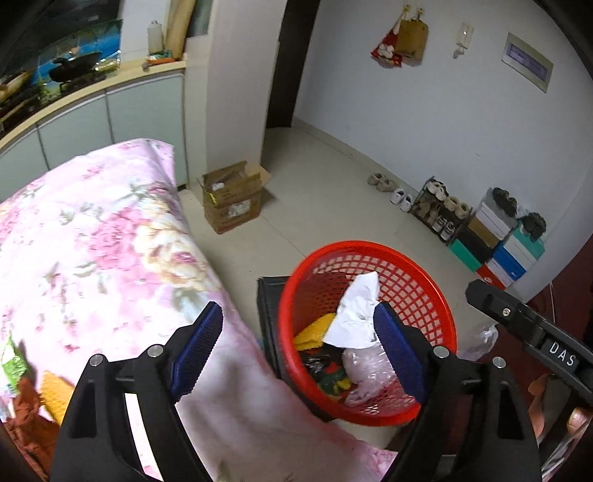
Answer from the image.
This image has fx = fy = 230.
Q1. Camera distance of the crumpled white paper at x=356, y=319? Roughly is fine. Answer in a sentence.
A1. The camera is 263 mm from the crumpled white paper at x=356, y=319.

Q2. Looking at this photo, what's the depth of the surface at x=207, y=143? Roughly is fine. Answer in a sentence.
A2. I'd say 865 mm.

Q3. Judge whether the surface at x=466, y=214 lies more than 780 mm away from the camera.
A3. yes

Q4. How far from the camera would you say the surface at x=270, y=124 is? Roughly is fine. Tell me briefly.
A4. 2047 mm or so.

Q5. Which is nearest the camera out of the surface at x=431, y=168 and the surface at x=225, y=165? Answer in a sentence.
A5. That would be the surface at x=225, y=165.

